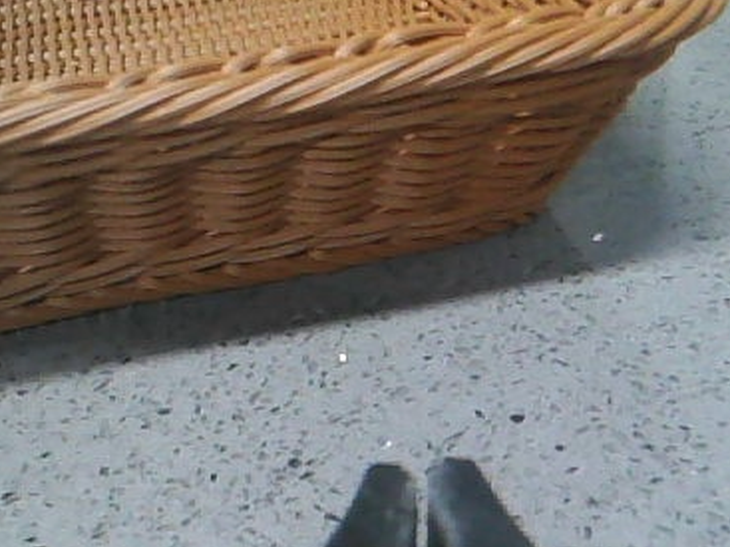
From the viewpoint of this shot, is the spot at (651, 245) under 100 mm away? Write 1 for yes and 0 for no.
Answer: 0
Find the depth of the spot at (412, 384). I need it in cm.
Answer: 20.6 cm
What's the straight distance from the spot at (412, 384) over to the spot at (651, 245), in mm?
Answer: 77 mm
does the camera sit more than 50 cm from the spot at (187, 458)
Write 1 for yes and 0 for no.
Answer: 0
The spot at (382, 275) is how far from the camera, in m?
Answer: 0.242 m
